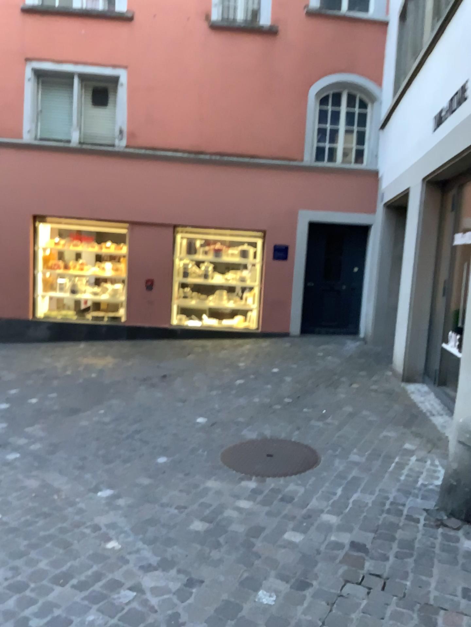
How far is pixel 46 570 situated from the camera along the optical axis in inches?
92.1

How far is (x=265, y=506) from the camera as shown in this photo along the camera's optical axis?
303 centimetres

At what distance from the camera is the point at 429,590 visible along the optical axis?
7.38ft

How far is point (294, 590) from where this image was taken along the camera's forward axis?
225cm

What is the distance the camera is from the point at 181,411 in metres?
4.98

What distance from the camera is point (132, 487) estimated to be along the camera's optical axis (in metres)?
3.30

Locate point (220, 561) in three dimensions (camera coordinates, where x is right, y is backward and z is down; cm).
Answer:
(-6, -247, 120)

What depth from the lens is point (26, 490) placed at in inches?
129

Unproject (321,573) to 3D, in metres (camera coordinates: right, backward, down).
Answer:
(0.39, -2.37, 1.21)

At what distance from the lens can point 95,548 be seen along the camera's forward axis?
2549mm

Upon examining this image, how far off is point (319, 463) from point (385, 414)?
1485 millimetres

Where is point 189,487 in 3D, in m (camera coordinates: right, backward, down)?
(-0.29, -3.30, 1.14)

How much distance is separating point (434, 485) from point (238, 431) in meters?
1.65

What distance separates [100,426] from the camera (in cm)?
452
